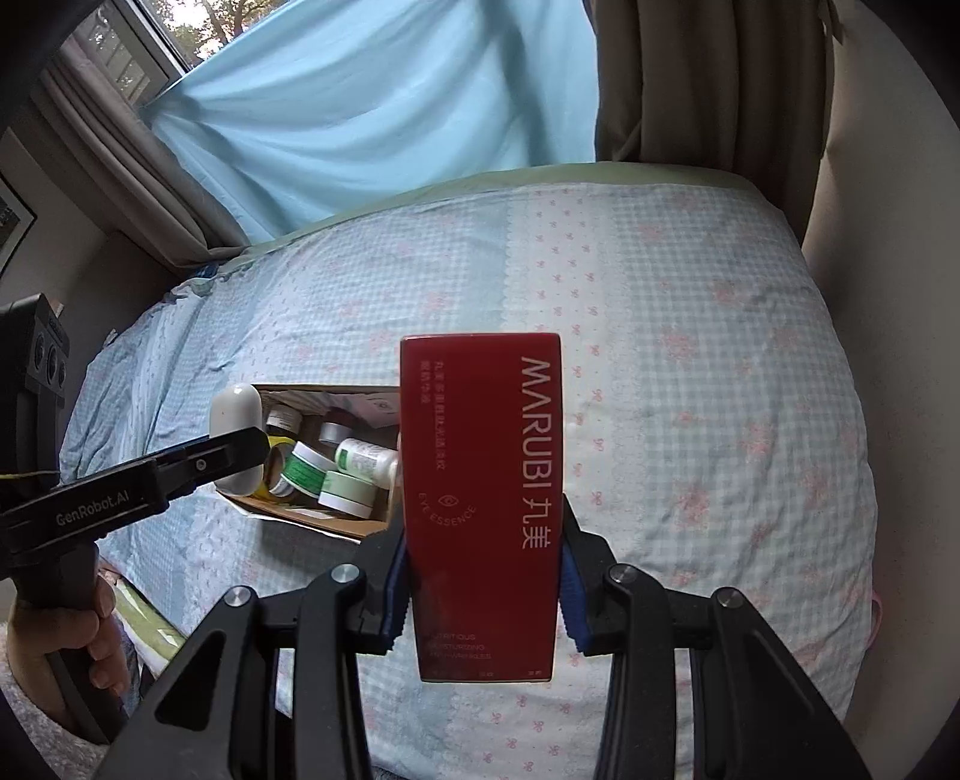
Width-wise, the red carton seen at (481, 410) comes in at 4.1 centimeters.
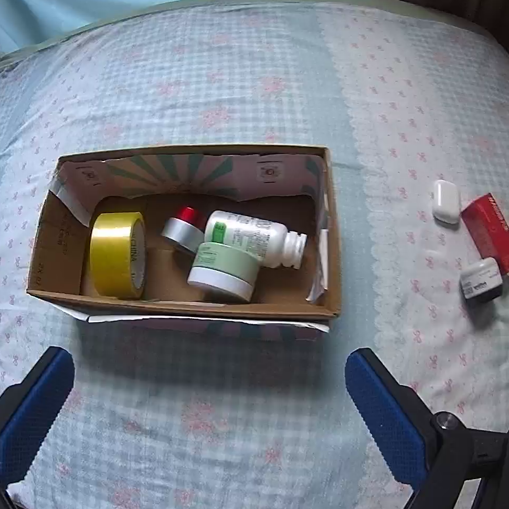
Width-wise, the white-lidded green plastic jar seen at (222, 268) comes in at 6.4 centimeters.
